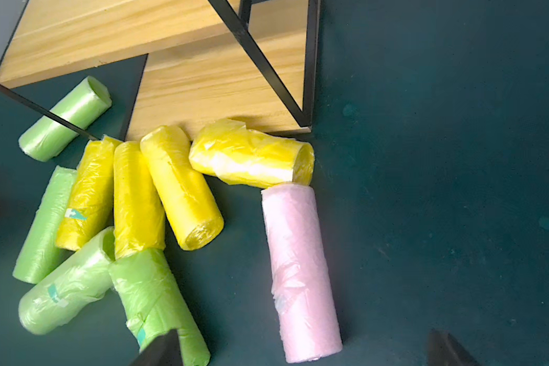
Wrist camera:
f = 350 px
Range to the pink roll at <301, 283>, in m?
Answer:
0.301 m
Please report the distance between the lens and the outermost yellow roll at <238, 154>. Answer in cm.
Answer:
37.4 cm
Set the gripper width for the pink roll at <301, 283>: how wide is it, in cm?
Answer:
4.8 cm
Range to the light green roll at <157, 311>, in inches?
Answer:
13.4 in
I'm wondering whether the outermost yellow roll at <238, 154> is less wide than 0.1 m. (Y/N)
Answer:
Y
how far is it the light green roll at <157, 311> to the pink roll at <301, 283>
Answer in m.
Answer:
0.149 m
